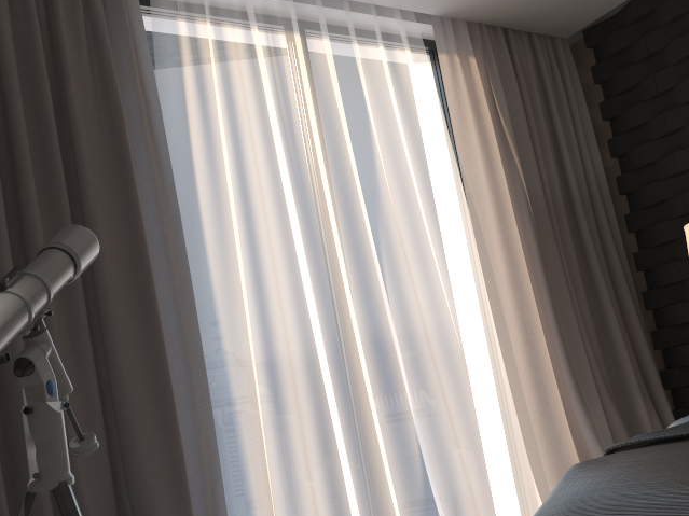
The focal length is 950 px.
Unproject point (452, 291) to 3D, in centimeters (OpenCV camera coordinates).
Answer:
(47, 15, 413)

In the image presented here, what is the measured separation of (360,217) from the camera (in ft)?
12.6

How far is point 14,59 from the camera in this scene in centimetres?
310

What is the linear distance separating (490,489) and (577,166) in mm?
1736

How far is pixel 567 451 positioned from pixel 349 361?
116 centimetres

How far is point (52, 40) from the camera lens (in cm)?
328

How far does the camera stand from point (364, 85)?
4027 mm

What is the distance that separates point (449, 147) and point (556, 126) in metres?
0.72

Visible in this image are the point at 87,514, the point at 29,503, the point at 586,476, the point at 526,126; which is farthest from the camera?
the point at 526,126

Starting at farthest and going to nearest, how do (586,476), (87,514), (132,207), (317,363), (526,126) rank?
1. (526,126)
2. (317,363)
3. (132,207)
4. (87,514)
5. (586,476)

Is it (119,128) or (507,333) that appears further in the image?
(507,333)

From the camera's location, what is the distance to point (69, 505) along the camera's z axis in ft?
7.29

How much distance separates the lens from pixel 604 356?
4.50 m

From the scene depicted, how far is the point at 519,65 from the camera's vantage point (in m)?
4.64

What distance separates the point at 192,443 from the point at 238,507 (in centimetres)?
33

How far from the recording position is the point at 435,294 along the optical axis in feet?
13.1

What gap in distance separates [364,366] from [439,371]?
443mm

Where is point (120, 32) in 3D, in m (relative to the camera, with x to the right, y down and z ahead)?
(-0.77, -0.78, 3.37)

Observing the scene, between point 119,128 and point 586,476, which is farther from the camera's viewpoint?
point 119,128

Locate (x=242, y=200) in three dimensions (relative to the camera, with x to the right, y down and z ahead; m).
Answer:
(-0.38, -0.21, 3.59)

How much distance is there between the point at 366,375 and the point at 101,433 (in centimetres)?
108

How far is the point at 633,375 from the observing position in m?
4.36

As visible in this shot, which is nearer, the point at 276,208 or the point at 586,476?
the point at 586,476
